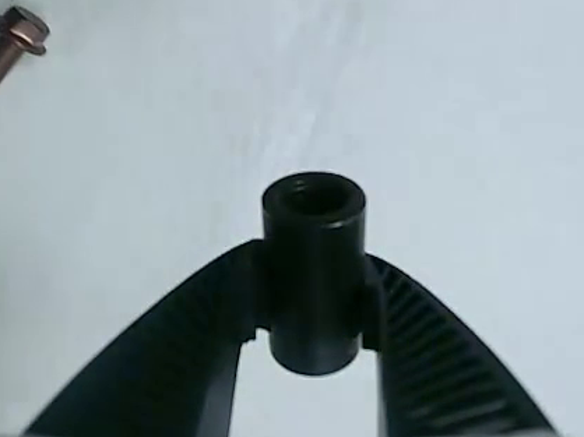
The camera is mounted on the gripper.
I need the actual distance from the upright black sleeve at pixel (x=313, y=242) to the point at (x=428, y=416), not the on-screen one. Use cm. 3.8
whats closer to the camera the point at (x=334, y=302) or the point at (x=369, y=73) point at (x=334, y=302)
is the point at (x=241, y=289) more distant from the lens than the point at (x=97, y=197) no
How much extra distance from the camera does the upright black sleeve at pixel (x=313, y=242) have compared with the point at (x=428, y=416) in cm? 2.6
